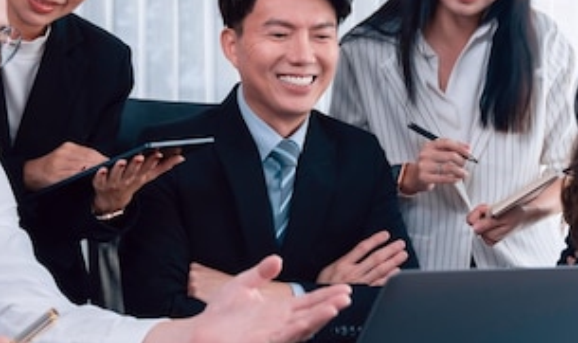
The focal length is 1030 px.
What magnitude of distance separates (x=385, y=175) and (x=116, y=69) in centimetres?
60

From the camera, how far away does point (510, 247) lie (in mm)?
2395

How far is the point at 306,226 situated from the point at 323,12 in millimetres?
421

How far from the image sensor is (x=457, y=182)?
89.1 inches

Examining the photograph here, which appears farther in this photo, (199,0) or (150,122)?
(199,0)

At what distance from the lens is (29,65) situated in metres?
2.07

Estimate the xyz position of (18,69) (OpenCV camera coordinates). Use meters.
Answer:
(-0.55, -0.21, 2.06)

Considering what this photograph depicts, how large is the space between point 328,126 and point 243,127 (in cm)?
20

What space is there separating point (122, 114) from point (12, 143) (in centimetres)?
25

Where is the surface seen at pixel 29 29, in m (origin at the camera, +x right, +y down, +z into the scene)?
(-0.51, -0.28, 2.02)

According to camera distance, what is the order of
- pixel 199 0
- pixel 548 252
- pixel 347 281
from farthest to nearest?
1. pixel 199 0
2. pixel 548 252
3. pixel 347 281

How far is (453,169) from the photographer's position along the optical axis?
213cm

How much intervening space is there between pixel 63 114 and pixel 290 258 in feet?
1.83

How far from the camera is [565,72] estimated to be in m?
2.44

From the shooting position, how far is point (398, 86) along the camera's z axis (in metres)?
2.36

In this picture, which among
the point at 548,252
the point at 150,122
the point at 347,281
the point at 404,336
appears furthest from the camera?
the point at 548,252

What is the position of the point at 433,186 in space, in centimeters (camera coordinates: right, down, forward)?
(31, 3, 228)

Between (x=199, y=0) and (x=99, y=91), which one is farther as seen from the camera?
(x=199, y=0)

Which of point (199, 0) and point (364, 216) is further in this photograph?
point (199, 0)

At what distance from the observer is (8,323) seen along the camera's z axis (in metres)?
1.42

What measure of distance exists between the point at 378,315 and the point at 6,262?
727 mm

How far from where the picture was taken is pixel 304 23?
77.6 inches

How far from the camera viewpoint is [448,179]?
2127 mm
